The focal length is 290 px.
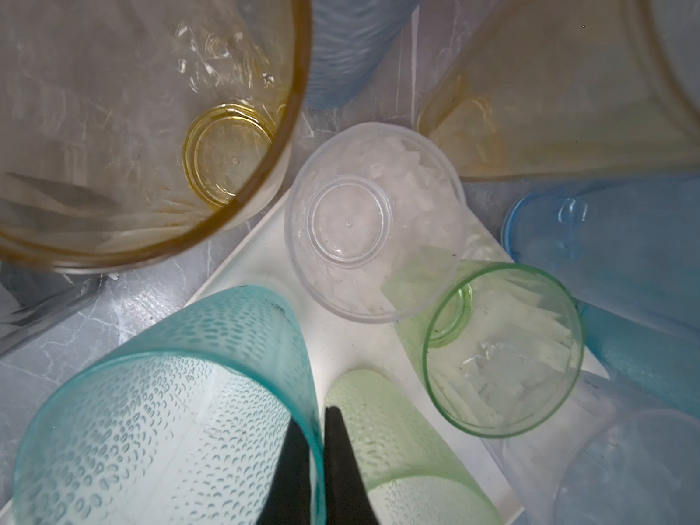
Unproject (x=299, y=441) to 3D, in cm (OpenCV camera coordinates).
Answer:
(-1.4, 4.4, 7.8)

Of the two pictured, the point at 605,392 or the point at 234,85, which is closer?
the point at 605,392

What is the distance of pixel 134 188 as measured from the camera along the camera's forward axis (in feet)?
0.561

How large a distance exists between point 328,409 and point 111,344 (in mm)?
176

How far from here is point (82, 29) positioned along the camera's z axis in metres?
0.154

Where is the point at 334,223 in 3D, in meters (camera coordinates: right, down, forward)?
(-0.011, -0.024, 0.191)

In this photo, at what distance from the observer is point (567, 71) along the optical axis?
7.8cm

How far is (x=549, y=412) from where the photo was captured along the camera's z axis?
14.3 centimetres

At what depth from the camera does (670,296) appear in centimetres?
12.2

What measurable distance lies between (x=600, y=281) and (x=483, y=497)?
106 mm

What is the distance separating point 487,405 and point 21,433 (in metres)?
0.289

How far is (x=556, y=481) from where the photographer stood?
136 mm

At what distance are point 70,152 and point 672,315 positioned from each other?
0.305 meters

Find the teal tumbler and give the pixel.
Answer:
[141, 432]

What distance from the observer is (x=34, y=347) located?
0.173m

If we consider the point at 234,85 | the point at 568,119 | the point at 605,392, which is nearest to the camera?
the point at 568,119

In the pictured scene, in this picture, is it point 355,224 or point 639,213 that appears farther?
point 355,224

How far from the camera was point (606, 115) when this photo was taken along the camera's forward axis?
3.04 inches
